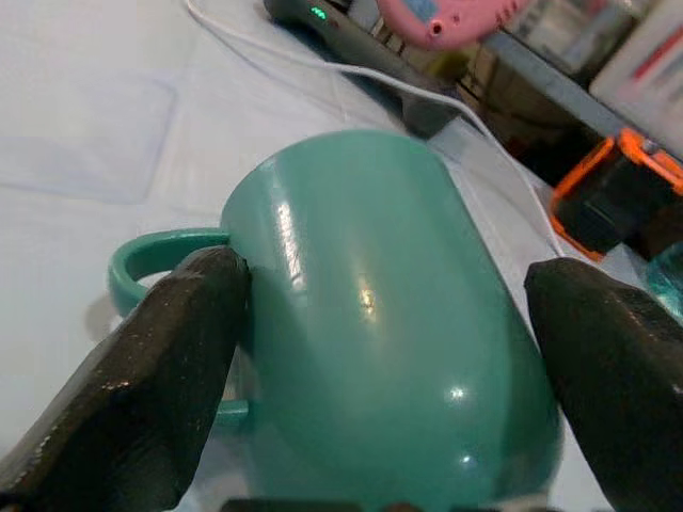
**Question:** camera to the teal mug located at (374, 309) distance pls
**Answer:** 3.5in.

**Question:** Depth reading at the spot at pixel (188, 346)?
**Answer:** Close to 2.6in.

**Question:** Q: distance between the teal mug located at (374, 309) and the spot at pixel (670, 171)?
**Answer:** Approximately 12.9in.

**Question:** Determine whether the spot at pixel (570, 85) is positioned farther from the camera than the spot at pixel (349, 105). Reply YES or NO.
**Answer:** YES.

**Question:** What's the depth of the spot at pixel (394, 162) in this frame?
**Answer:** Its depth is about 4.5in.

